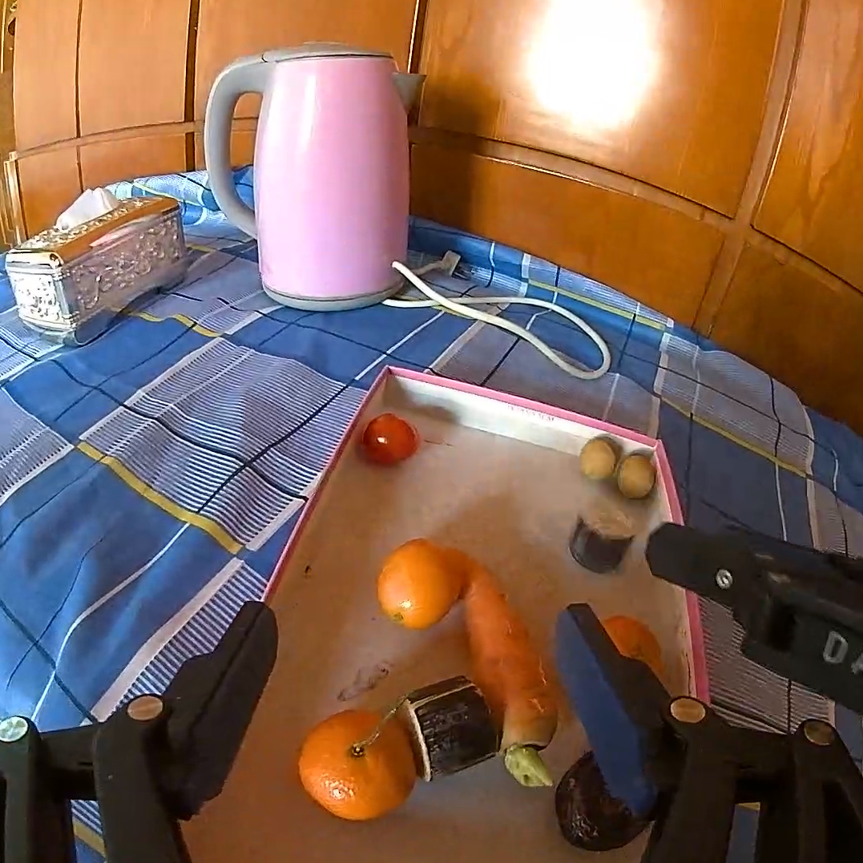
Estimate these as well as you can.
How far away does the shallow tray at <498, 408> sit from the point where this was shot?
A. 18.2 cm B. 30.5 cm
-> B
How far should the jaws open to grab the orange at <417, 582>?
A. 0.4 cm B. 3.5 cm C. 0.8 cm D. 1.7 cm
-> B
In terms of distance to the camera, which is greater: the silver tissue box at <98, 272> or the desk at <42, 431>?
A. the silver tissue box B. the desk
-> A
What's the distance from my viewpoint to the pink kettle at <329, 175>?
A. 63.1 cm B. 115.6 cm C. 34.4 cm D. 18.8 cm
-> C
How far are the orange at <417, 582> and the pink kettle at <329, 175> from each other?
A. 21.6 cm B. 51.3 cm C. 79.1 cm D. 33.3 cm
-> D
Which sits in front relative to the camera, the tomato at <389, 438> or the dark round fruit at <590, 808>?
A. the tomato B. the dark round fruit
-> B
